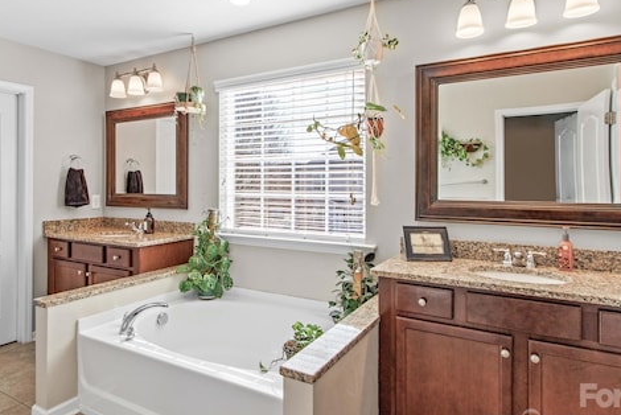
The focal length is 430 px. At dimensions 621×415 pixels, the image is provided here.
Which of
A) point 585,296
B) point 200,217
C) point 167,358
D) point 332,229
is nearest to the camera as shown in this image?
point 585,296

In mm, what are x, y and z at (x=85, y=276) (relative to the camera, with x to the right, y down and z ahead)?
(-1761, 537, 3296)

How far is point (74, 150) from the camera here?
3.79 meters

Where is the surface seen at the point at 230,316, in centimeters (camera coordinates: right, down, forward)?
(-57, 76, 305)

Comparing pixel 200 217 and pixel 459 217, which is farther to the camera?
pixel 200 217

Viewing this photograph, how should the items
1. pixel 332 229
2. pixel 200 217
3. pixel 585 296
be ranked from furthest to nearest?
pixel 200 217
pixel 332 229
pixel 585 296

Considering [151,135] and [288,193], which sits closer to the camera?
[288,193]

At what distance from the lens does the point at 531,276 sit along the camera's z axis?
2140 millimetres

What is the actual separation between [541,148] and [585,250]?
1.82 ft

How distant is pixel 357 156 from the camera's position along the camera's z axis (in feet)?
9.20

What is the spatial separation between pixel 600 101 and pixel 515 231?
0.77m

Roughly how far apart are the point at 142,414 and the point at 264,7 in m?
2.49

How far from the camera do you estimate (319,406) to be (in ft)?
5.43

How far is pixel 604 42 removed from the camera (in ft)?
6.93

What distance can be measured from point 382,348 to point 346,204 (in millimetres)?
995

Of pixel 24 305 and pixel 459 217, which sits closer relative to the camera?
pixel 459 217

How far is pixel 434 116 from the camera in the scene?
8.27 ft

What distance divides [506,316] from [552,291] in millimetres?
217

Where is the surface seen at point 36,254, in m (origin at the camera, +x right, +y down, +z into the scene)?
(-2.31, 0.39, 3.53)

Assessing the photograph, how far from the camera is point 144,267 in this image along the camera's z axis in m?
3.05

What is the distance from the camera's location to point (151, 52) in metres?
3.63

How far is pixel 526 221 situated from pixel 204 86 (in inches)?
98.8

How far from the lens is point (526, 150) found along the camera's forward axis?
2.32 metres
